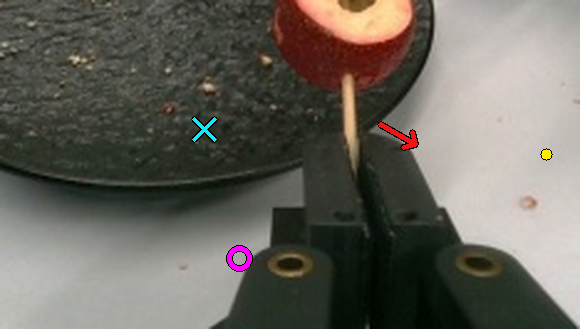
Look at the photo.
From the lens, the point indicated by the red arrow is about 20cm away.
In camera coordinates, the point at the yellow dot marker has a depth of 20cm.
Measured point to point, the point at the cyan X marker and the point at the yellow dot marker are 13cm apart.
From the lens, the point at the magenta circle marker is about 17cm away.
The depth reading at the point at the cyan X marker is 18cm.
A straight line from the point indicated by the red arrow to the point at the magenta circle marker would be 8cm long.
